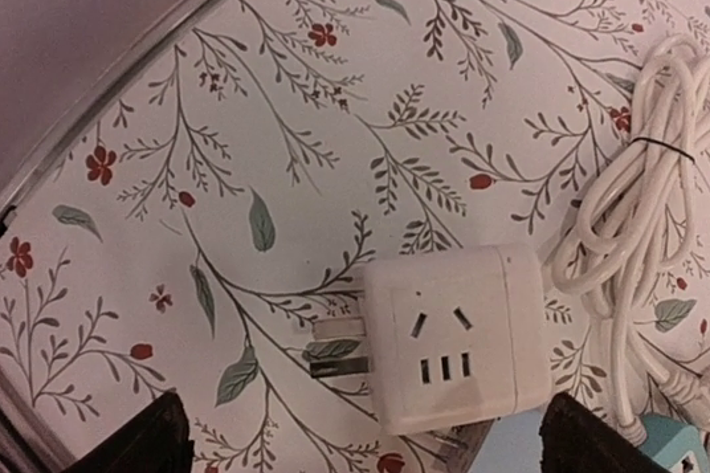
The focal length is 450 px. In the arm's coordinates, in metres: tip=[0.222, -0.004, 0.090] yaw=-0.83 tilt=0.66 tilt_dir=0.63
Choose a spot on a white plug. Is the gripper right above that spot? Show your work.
White plug: at (455, 318)
Going straight down, the gripper lands at: (347, 367)
Offset right in the picture ≈ 0.029 m
Offset up in the picture ≈ 0.023 m
Picture right, in the arm's axes = (cos(yaw), sin(yaw)) = (cos(-0.83), sin(-0.83)) = (0.675, -0.738)
Picture up, in the arm's axes = (-sin(yaw), cos(yaw)) = (0.738, 0.675)
Move = offset right × picture right + offset up × picture up = 0.029 × (0.675, -0.738) + 0.023 × (0.738, 0.675) = (0.037, -0.006) m
Target = tip + move = (0.222, -0.004) + (0.037, -0.006) = (0.259, -0.010) m
Distance to move = √(0.037² + (-0.006)²) = 0.037 m
Lined up (within 0.02 m)? 0.037 ≥ 0.02, so no
